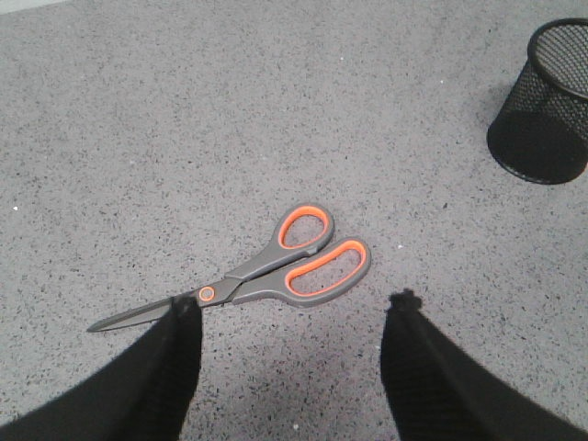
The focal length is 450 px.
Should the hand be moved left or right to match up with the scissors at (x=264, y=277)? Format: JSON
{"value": "left"}
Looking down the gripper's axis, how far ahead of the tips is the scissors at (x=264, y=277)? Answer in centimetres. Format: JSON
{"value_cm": 18.5}
